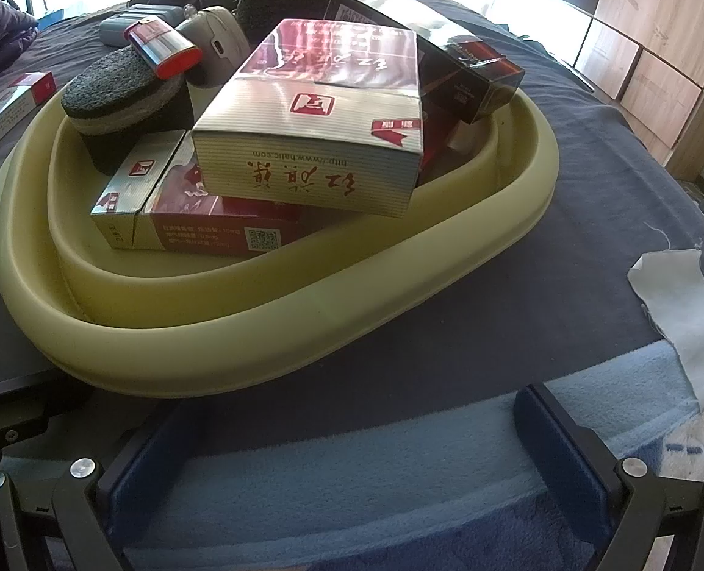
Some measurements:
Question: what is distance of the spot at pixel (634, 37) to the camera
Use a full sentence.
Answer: The depth of the spot at pixel (634, 37) is 1018 mm.

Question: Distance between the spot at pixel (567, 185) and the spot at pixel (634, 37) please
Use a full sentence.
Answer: The direct distance between the spot at pixel (567, 185) and the spot at pixel (634, 37) works out to 1692 mm.

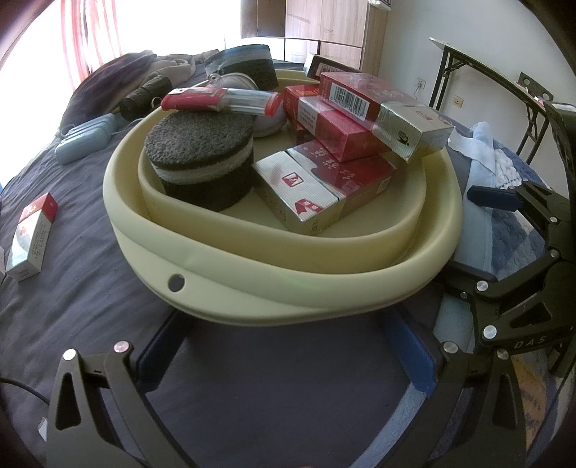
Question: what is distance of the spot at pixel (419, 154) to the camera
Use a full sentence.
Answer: The depth of the spot at pixel (419, 154) is 105 mm.

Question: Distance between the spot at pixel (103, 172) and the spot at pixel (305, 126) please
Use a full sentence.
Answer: The direct distance between the spot at pixel (103, 172) and the spot at pixel (305, 126) works out to 206 mm.

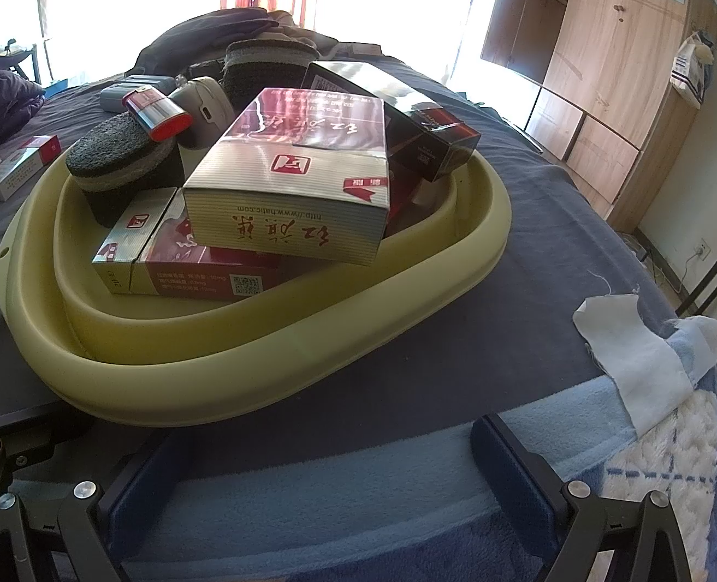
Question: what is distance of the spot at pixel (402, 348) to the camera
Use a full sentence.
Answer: The depth of the spot at pixel (402, 348) is 150 mm.

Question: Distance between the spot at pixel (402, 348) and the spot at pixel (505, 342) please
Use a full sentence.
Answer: The direct distance between the spot at pixel (402, 348) and the spot at pixel (505, 342) works out to 52 mm.

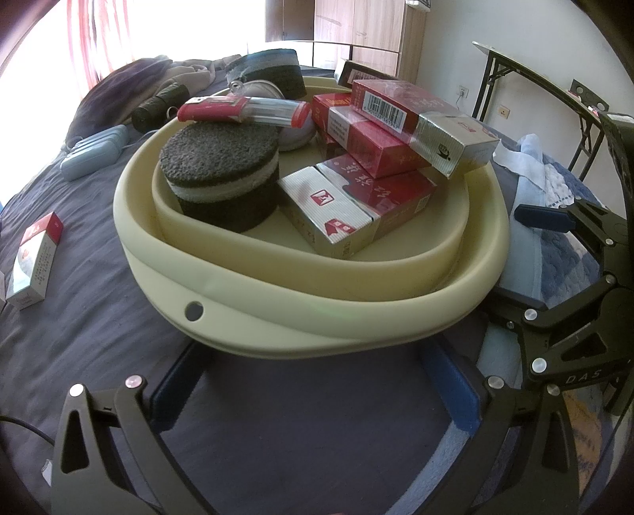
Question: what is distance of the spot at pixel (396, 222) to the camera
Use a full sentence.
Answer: The depth of the spot at pixel (396, 222) is 131 mm.

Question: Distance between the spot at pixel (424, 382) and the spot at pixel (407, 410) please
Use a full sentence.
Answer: The direct distance between the spot at pixel (424, 382) and the spot at pixel (407, 410) works out to 16 mm.

